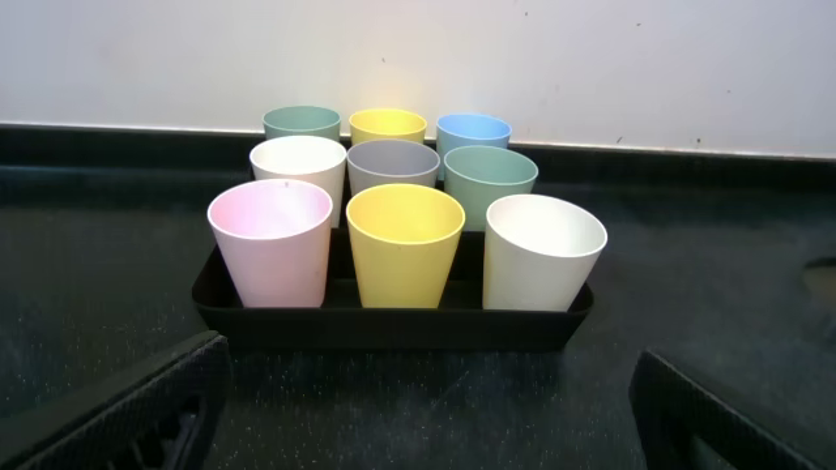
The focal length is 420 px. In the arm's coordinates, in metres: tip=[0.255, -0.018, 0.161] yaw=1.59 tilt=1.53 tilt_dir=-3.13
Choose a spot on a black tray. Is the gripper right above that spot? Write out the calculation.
Black tray: pixel (392, 325)
Spot straight below the gripper: below the image
Gap right in the image ≈ -0.011 m
Gap up in the image ≈ 0.140 m
Image right, in the arm's axes = (cos(yaw), sin(yaw)) = (cos(1.59), sin(1.59)) = (-0.019, 1.000)
Image up, in the arm's axes = (-sin(yaw), cos(yaw)) = (-1.000, -0.019)
Move = gap right · image right + gap up · image up = -0.011 · (-0.019, 1.000) + 0.140 · (-1.000, -0.019) = (-0.140, -0.014) m
Goal = tip + move = (0.255, -0.018) + (-0.140, -0.014) = (0.115, -0.032) m
Distance to move = √((-0.140)² + (-0.014)²) = 0.141 m
Lined up (within 0.02 m)? 0.141 ≥ 0.02, so no
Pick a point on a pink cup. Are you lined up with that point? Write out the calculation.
Pink cup: pixel (272, 242)
Spot straight below the gripper: below the image
Gap right in the image ≈ -0.081 m
Gap up in the image ≈ 0.133 m
Image right, in the arm's axes = (cos(yaw), sin(yaw)) = (cos(1.59), sin(1.59)) = (-0.019, 1.000)
Image up, in the arm's axes = (-sin(yaw), cos(yaw)) = (-1.000, -0.019)
Move = gap right · image right + gap up · image up = -0.081 · (-0.019, 1.000) + 0.133 · (-1.000, -0.019) = (-0.131, -0.084) m
Goal = tip + move = (0.255, -0.018) + (-0.131, -0.084) = (0.124, -0.102) m
Distance to move = √((-0.131)² + (-0.084)²) = 0.156 m
Lined up (within 0.02 m)? 0.156 ≥ 0.02, so no
